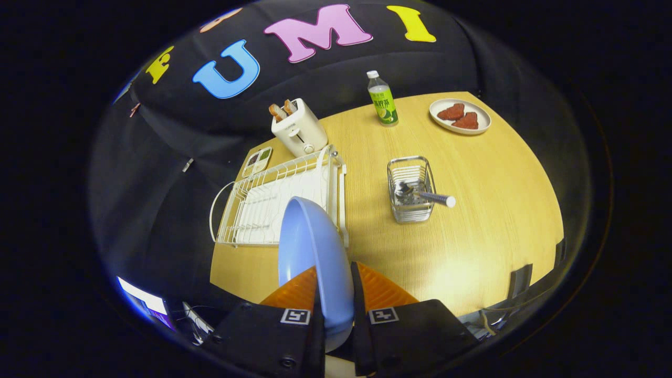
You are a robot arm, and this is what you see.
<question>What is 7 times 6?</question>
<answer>7 times 6 is 42.</answer>
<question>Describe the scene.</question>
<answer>A gripper with orange fingers holds a blue dish over a light wooden table. On the table are a white dish rack, a toaster, a bottle, a wire basket and a plate of food. Large colourful letters hang on a dark backdrop behind it.</answer>
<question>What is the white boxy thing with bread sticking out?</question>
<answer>It is a toaster.</answer>
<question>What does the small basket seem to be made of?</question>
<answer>It seems to be made of metal wire.</answer>
<question>Find the depth of the wooden table at [472, 226]. Use a full sentence.</question>
<answer>Measured from the camera, the wooden table at [472, 226] is 24.2 cm away.</answer>
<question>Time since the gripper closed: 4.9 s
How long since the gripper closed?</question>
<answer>It has been 4.9 s since the gripper closed.</answer>
<question>Estimate how far from the lens the white plate at [459, 116] is. Use a full sentence.</question>
<answer>The white plate at [459, 116] appears at a camera distance of 36.1 cm.</answer>
<question>what's the real distance the wooden table at [472, 226] to the small tray at [257, 160]
Use a full sentence.</question>
<answer>The segment joining the wooden table at [472, 226] and the small tray at [257, 160] has a length of 77.6 cm.</answer>
